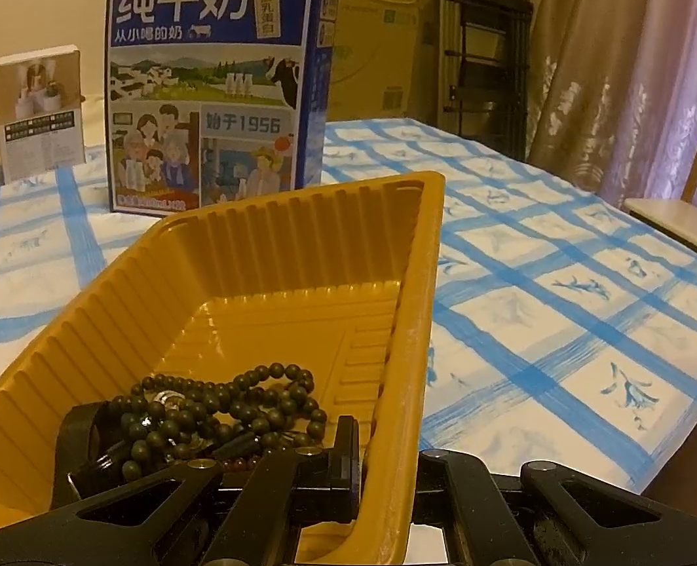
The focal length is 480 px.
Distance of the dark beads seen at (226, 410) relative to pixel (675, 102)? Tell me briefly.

It comes to 1562 mm.

